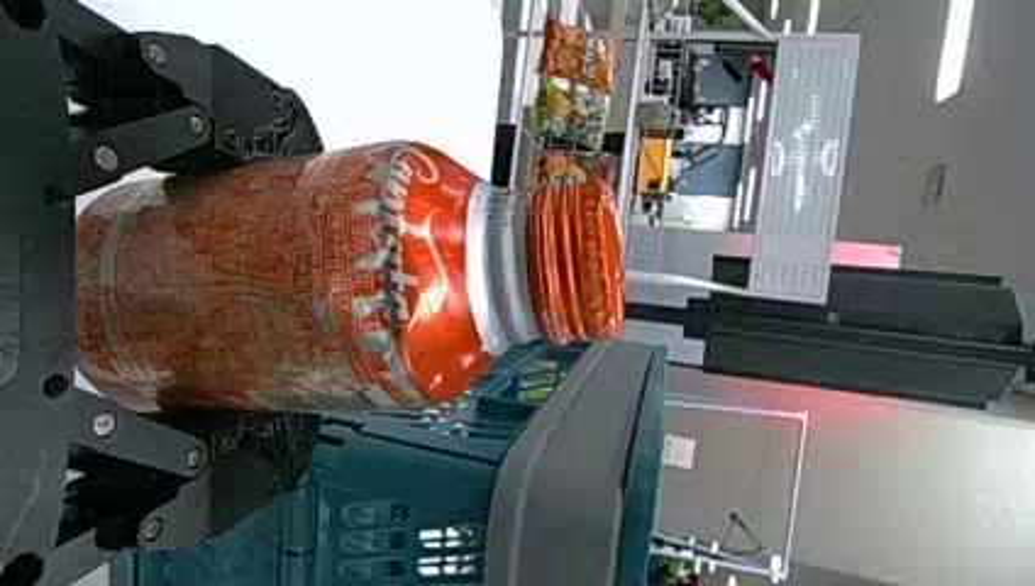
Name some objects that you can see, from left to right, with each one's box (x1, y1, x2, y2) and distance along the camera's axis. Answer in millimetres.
- teal plastic basket: [112, 344, 586, 586], 212 mm
- orange snack bag: [537, 149, 618, 186], 1457 mm
- orange snack bag: [539, 20, 615, 95], 1440 mm
- yellow box: [637, 137, 674, 193], 7309 mm
- white perforated metal panel: [749, 34, 859, 303], 1369 mm

